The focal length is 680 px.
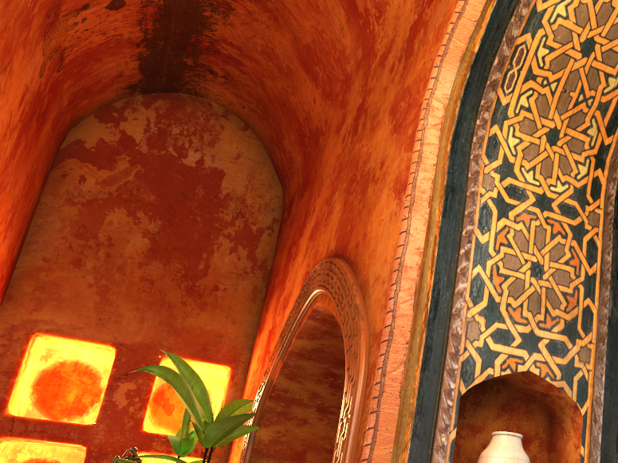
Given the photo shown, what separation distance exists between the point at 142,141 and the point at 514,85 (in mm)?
4965

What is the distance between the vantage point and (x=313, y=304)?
476 cm

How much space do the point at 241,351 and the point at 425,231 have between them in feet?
14.4

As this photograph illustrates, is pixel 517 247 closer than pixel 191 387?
Yes

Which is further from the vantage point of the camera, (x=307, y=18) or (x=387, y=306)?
(x=307, y=18)

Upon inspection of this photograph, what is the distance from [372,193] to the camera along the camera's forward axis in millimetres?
3974

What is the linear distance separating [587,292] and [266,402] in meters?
3.13

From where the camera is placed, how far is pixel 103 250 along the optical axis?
23.0 ft

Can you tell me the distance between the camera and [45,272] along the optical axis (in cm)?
684

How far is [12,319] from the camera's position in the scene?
666 centimetres

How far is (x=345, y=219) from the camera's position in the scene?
4.49m

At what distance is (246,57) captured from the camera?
6.80 m

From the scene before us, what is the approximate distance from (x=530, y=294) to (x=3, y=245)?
4.55 metres

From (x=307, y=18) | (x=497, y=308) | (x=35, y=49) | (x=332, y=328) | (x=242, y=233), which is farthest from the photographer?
(x=242, y=233)

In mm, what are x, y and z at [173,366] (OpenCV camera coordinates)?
(-1289, 1368, 7369)

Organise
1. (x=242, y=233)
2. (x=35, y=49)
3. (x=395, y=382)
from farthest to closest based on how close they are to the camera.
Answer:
(x=242, y=233)
(x=35, y=49)
(x=395, y=382)

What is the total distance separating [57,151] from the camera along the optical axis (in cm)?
718

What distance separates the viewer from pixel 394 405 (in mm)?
2625

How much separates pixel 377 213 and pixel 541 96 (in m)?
1.08

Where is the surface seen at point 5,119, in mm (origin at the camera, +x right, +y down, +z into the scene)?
(-1875, -692, 5212)

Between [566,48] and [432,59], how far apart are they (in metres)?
0.71

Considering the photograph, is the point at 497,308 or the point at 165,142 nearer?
the point at 497,308

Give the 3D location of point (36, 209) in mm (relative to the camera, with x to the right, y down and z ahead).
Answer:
(-2313, -165, 7005)
